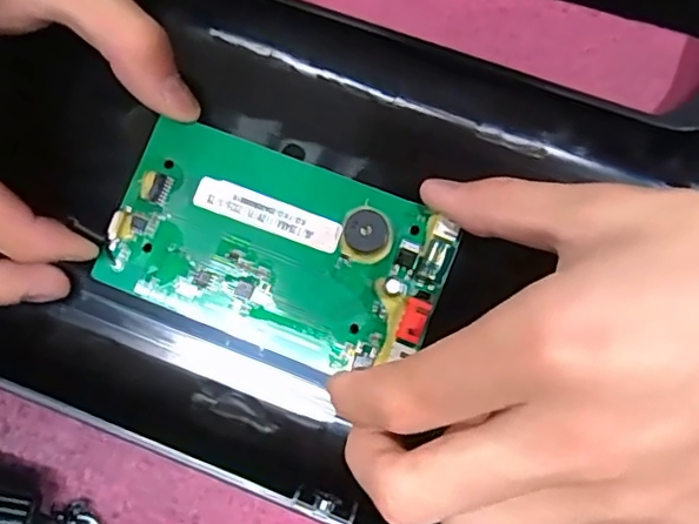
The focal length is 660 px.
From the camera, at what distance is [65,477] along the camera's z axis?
216 millimetres

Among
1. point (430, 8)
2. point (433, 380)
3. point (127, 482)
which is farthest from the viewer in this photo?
point (430, 8)

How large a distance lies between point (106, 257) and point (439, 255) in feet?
0.35

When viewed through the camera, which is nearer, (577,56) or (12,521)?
(12,521)

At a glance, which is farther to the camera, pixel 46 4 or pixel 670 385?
pixel 46 4

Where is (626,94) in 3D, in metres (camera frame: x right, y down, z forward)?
(0.094, -0.057, 0.224)

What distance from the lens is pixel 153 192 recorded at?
0.712 feet

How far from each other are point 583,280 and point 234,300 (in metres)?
0.11

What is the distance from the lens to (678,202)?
0.16 metres

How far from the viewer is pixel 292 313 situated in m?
0.21

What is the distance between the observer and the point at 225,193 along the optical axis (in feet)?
0.71

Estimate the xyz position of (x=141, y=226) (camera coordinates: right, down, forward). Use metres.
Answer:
(-0.068, -0.012, 0.216)

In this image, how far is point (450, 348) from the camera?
0.16 m

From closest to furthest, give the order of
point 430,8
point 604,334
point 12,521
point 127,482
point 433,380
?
point 604,334 → point 433,380 → point 12,521 → point 127,482 → point 430,8

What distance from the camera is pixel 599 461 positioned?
138mm

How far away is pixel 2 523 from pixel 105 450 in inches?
1.39

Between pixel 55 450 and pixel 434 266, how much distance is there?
5.43 inches

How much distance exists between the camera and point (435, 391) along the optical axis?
0.510 ft

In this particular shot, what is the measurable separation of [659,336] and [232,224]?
0.13 meters

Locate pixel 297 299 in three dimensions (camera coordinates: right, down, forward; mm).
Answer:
(-17, 12, 210)

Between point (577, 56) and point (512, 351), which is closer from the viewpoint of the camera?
point (512, 351)

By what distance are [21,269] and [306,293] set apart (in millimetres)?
88

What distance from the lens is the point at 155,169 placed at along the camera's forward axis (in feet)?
0.72
